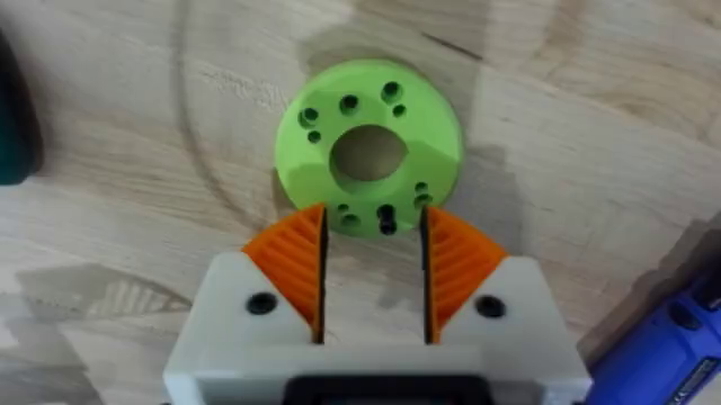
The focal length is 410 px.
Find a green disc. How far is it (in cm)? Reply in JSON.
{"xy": [368, 91], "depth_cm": 17.7}
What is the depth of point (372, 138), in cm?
20.6
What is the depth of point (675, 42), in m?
0.188
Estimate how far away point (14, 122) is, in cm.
19.0
